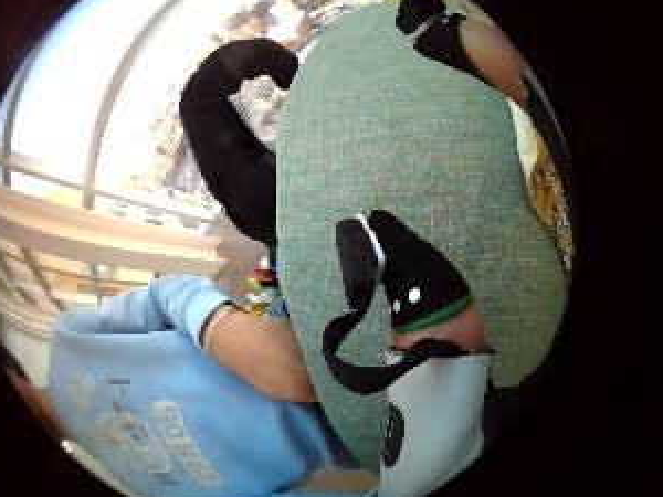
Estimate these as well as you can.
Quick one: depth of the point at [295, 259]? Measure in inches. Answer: About 7.0 in.
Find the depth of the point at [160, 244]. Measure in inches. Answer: Around 32.9 in.
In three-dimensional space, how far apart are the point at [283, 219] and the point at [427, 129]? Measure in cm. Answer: roughly 16.3 cm
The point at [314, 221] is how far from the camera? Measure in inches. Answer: Estimated at 6.4 in.
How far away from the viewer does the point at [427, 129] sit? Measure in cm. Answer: It's 10.2 cm away.
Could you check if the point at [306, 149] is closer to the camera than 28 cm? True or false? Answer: True.
